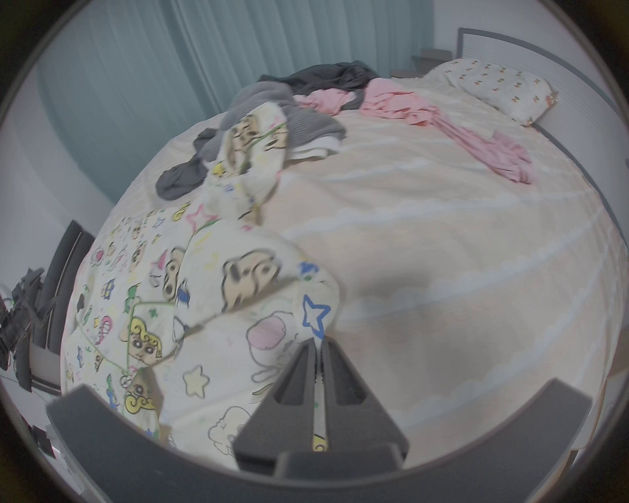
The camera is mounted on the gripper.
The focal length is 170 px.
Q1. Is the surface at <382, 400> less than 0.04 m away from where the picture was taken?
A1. No.

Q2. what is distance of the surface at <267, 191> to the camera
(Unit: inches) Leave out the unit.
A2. 7.3

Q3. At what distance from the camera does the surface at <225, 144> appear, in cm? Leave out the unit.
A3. 16.7

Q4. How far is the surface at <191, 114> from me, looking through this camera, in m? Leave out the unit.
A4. 0.851

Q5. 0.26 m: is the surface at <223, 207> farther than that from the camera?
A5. No.

